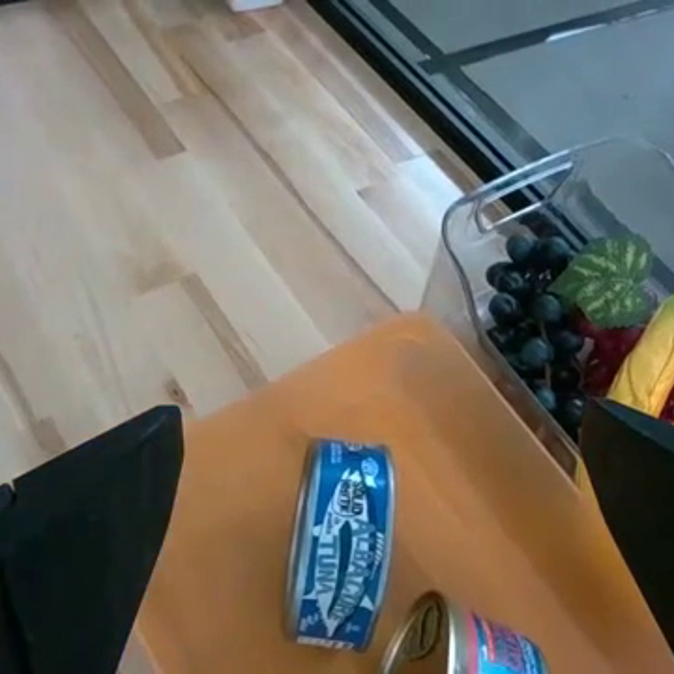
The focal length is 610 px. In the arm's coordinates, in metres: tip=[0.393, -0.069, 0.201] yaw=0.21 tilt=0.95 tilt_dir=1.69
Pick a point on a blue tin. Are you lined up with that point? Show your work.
Blue tin: at (339, 551)
Spot straight below the gripper: (326, 584)
Error right in the image ≈ 0.004 m
Error up in the image ≈ 0.011 m
Image right, in the arm's axes = (cos(yaw), sin(yaw)) = (cos(0.21), sin(0.21)) = (0.978, 0.208)
Image up, in the arm's axes = (-sin(yaw), cos(yaw)) = (-0.208, 0.978)
Move = error right × image right + error up × image up = 0.004 × (0.978, 0.208) + 0.011 × (-0.208, 0.978) = (0.002, 0.012) m
Target = tip + move = (0.393, -0.069) + (0.002, 0.012) = (0.395, -0.057) m
Length of the move = √(0.002² + 0.012²) = 0.012 m
Lined up (within 0.02 m)? 0.012 < 0.02, so yes
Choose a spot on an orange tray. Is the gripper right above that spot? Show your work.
Orange tray: at (502, 543)
Spot straight below the gripper: (326, 584)
Error right in the image ≈ 0.100 m
Error up in the image ≈ 0.038 m
Image right, in the arm's axes = (cos(yaw), sin(yaw)) = (cos(0.21), sin(0.21)) = (0.978, 0.208)
Image up, in the arm's axes = (-sin(yaw), cos(yaw)) = (-0.208, 0.978)
Move = error right × image right + error up × image up = 0.100 × (0.978, 0.208) + 0.038 × (-0.208, 0.978) = (0.090, 0.058) m
Target = tip + move = (0.393, -0.069) + (0.090, 0.058) = (0.483, -0.011) m
Length of the move = √(0.090² + 0.058²) = 0.107 m
Lined up (within 0.02 m)? 0.107 ≥ 0.02, so no
